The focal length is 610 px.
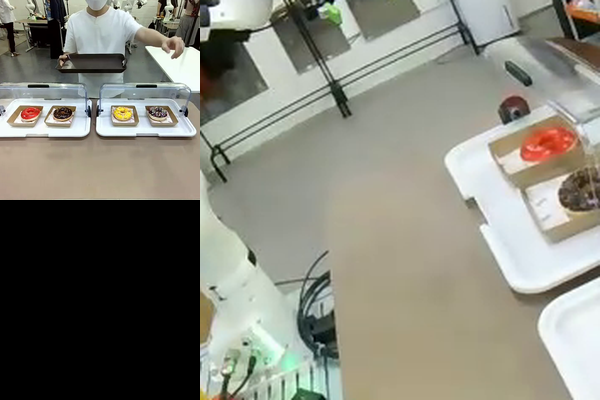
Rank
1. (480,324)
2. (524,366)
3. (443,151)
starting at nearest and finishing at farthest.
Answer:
(524,366)
(480,324)
(443,151)

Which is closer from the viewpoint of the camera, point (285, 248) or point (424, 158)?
point (424, 158)

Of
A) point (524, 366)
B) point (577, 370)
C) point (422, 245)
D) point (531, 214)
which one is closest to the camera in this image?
point (577, 370)

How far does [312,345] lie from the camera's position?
1.080 metres

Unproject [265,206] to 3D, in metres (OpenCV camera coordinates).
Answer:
(-0.809, 0.023, 3.645)

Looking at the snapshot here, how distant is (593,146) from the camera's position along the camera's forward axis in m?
0.632

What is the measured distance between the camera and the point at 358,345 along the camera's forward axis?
2.689 ft

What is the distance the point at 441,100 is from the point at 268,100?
1.420 meters

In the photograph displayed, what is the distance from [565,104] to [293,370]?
2.193 feet

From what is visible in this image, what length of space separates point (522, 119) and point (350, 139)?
9.397 ft

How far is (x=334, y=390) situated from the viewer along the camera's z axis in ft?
3.217

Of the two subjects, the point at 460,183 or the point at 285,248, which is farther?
the point at 285,248

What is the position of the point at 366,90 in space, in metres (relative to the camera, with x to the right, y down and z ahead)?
(-0.251, -0.817, 4.542)

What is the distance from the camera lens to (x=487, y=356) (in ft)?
2.285

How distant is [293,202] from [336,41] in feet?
4.826

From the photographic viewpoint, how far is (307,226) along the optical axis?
10.344 ft

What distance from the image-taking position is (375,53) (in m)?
4.451

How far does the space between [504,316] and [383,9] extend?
12.794 ft

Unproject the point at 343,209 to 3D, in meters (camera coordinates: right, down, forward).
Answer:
(-0.109, 0.017, 1.175)

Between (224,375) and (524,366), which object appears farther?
(224,375)

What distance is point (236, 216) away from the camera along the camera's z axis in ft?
12.215

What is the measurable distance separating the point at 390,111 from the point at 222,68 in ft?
4.379

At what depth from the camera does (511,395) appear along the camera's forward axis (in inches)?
24.94
